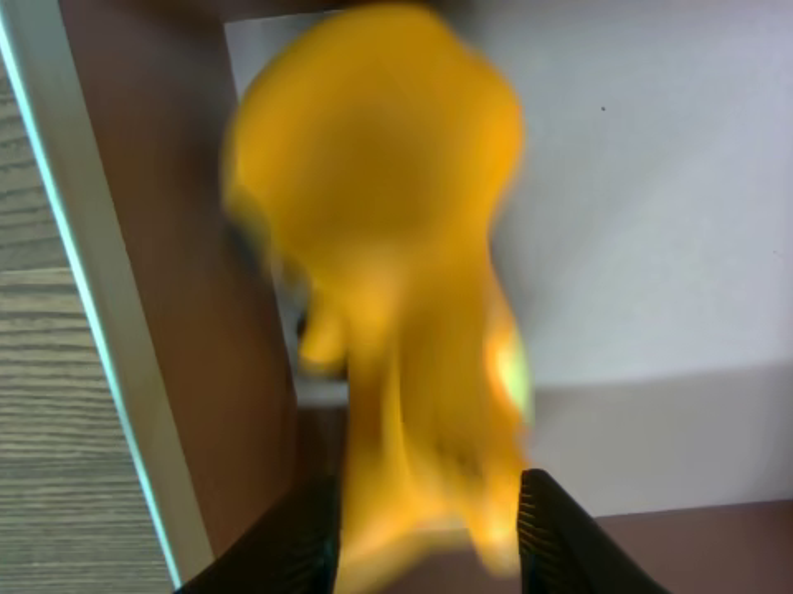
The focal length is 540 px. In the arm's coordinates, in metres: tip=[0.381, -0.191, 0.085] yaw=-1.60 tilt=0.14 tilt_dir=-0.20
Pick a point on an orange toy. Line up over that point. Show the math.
Orange toy: at (372, 150)
Where the gripper would land: (426, 459)
Offset right in the picture ≈ -0.011 m
Offset up in the picture ≈ 0.056 m
Picture right, in the arm's axes = (cos(yaw), sin(yaw)) = (cos(-1.60), sin(-1.60)) = (-0.029, -1.000)
Picture up, in the arm's axes = (-sin(yaw), cos(yaw)) = (1.000, -0.029)
Move = offset right × picture right + offset up × picture up = -0.011 × (-0.029, -1.000) + 0.056 × (1.000, -0.029) = (0.056, 0.009) m
New position = tip + move = (0.381, -0.191) + (0.056, 0.009) = (0.437, -0.182) m
Length of the move = √(0.056² + 0.009²) = 0.057 m
Lined up before moving (within 0.02 m)? 0.057 ≥ 0.02, so no
